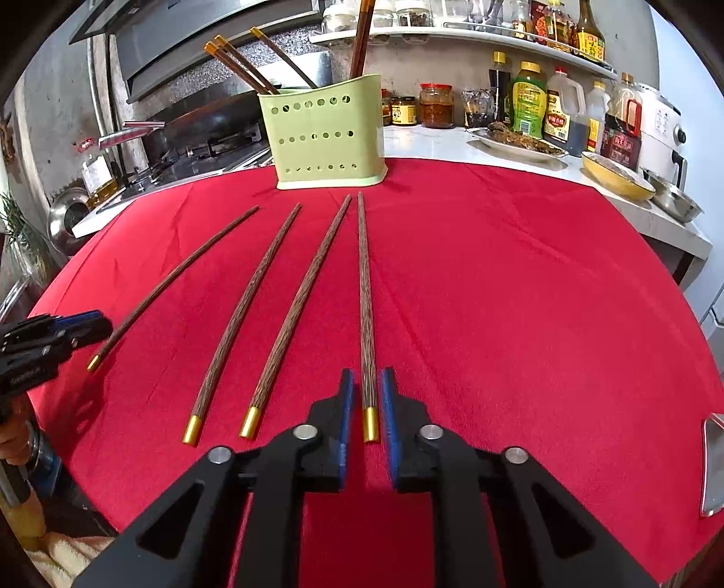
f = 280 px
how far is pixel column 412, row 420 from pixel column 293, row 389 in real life Straight line: 0.07 m.
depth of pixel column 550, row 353 Somewhere near 0.13 m.
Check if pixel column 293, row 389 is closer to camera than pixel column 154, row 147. yes
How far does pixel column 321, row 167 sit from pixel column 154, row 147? About 1.16 m apart.
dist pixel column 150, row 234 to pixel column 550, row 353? It comes to 0.48 m.
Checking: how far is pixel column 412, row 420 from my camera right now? Its depth is about 0.09 m.
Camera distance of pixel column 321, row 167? Somewhere near 0.31 m.
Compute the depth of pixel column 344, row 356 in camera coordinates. I'd estimate 0.15 m.
